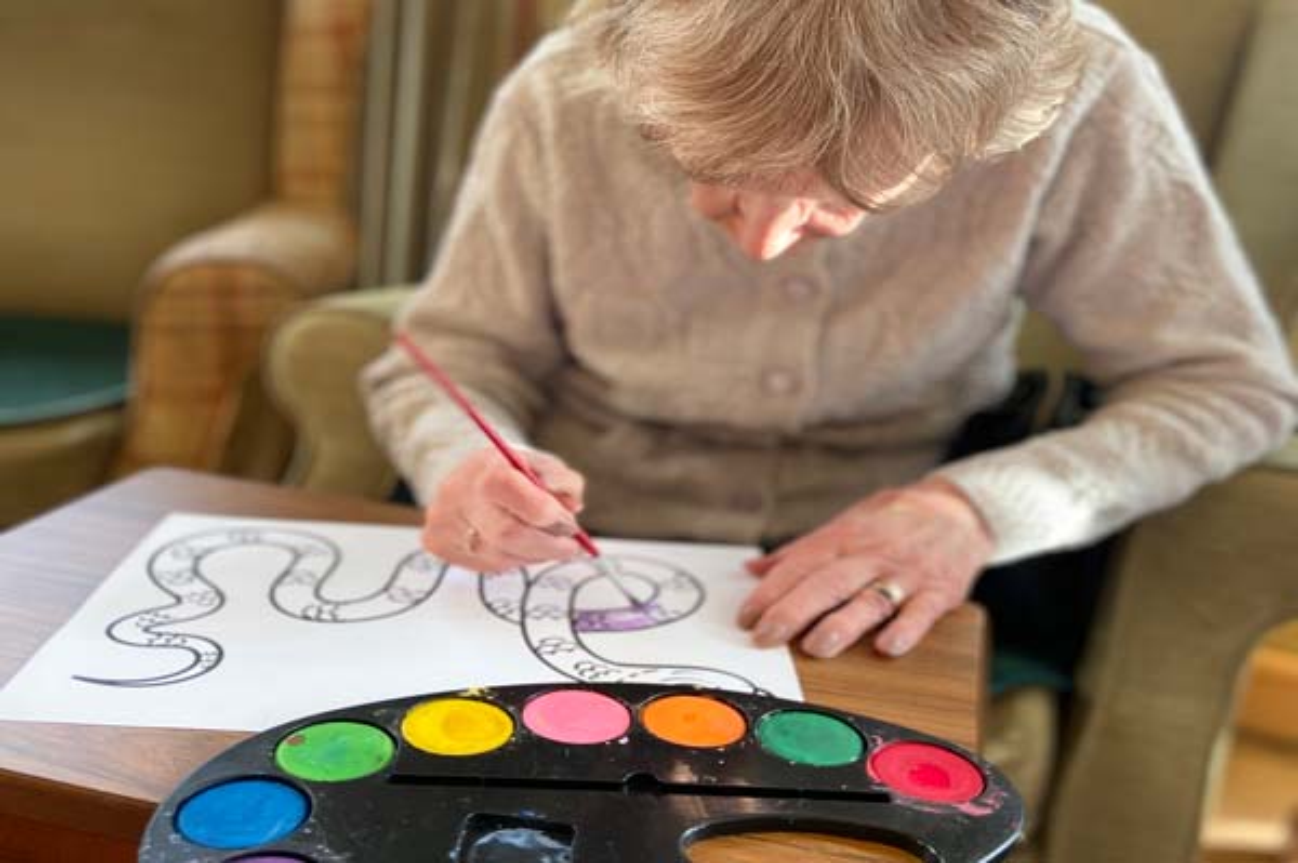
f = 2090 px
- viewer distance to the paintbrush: 84.4 cm
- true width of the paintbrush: 0.5 cm
